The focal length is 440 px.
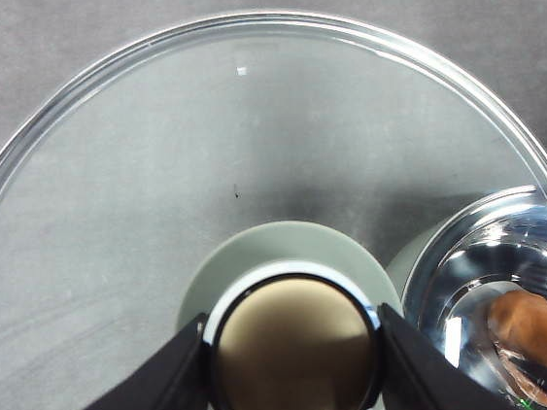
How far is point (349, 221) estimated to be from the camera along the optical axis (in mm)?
457

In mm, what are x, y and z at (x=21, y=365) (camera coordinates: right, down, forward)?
(-239, 153, 434)

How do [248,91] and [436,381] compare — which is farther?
[248,91]

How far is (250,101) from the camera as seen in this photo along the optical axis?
51.0cm

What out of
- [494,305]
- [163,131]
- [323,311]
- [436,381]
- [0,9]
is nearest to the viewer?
[436,381]

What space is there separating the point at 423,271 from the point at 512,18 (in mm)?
384

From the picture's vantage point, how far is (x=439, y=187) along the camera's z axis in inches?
18.15

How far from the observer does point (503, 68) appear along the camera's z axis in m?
0.498

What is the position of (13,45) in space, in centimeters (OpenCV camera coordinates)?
(-31.2, -19.2, 55.5)

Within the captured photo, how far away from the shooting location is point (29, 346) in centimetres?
44.0

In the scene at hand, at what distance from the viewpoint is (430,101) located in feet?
1.616

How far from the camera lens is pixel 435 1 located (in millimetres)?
532

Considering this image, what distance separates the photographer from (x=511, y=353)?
0.347 m

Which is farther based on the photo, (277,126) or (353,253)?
(277,126)

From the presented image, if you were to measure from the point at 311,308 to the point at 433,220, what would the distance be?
0.381 meters

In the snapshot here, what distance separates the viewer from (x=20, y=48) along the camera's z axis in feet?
1.817

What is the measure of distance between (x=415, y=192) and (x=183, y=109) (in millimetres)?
275

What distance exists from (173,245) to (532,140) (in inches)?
14.40

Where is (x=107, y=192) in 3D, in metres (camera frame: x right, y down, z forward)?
(-0.177, -0.013, 0.486)

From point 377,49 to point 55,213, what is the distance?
1.365ft

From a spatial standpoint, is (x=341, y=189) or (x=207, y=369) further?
(x=341, y=189)

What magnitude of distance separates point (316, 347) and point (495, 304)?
1.063ft

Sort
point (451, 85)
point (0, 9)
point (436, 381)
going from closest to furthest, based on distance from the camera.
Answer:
point (436, 381) < point (451, 85) < point (0, 9)
